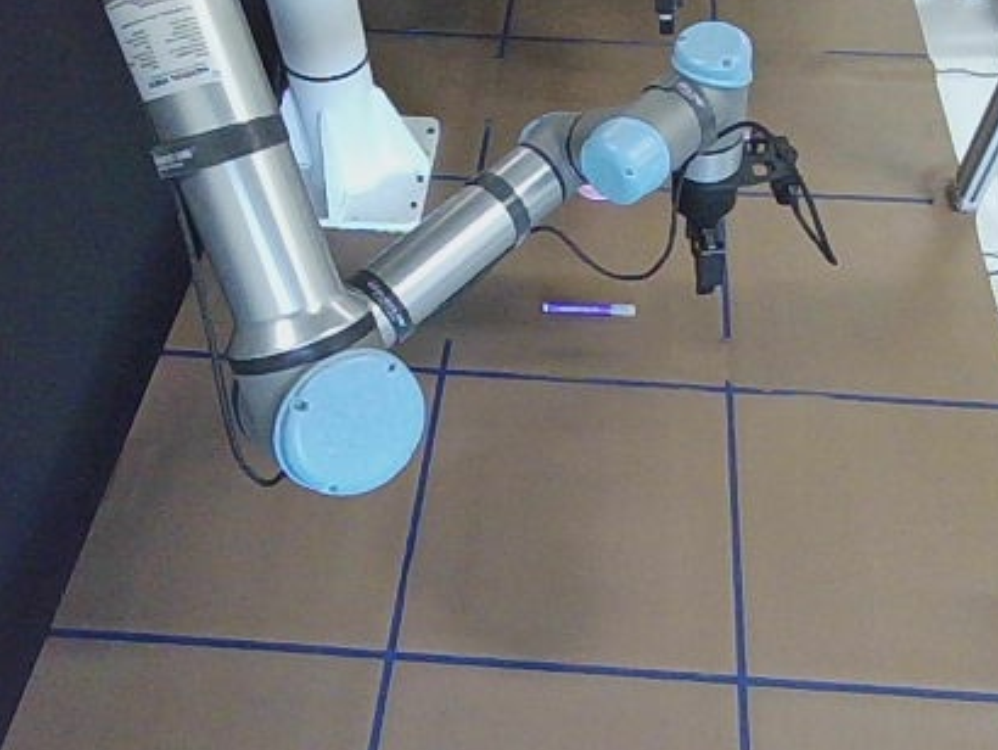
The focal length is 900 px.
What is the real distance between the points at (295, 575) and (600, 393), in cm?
45.9
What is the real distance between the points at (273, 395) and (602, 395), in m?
0.625
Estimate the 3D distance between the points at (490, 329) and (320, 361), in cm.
65.3
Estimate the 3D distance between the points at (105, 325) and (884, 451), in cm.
110.7
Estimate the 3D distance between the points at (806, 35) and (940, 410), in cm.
86.8
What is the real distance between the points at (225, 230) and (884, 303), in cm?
99.9
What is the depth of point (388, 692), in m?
0.999
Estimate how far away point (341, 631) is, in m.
1.037
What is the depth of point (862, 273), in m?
1.362
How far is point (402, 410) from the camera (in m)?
0.693
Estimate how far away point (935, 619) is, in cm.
104.8
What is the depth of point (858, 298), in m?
1.336
